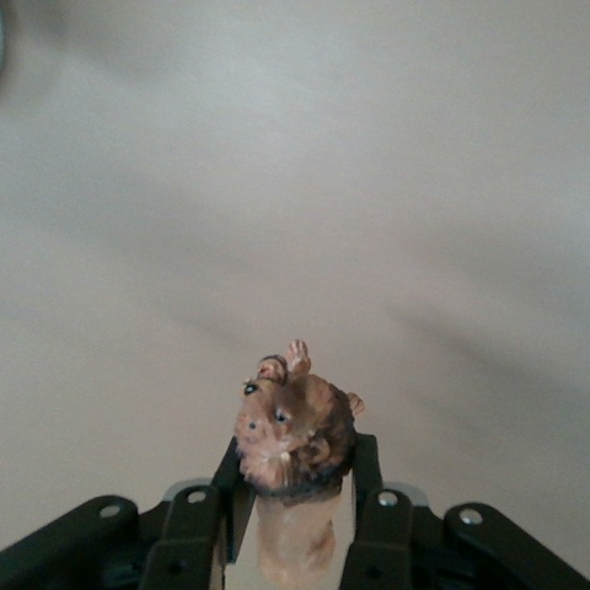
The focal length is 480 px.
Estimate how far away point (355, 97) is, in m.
0.307
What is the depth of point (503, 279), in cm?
31.9
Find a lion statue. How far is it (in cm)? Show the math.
Position in the image: (293, 448)
Edges: (236, 453), (344, 476)
Apparent size = sqrt((344 - 236)^2 + (476 - 453)^2) = 110 px
True size: about 3.0 cm
Depth = focal length * true size / apparent size = 480 * 3.0 / 110 = 13.1 cm
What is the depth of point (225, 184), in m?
0.336
